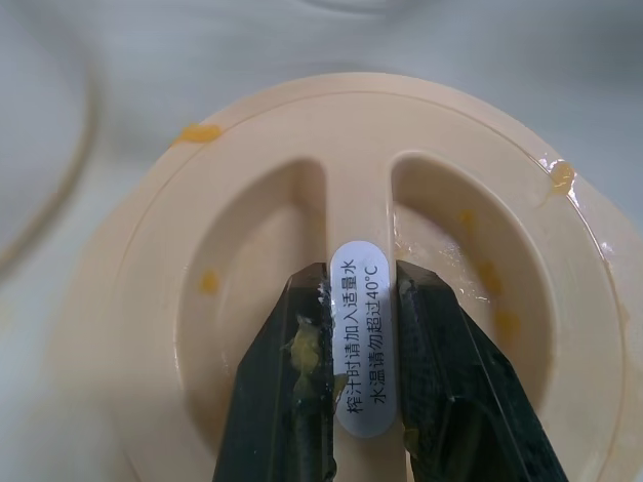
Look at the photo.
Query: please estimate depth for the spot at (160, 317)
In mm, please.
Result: Around 95 millimetres.
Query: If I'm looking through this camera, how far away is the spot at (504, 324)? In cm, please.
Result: 10.4 centimetres.
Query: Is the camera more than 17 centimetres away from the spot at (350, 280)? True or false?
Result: False.
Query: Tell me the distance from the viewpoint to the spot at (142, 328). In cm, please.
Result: I'd estimate 9.4 centimetres.
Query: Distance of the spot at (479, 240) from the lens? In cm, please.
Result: Its depth is about 11.0 centimetres.
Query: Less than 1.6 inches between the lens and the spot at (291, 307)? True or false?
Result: False.
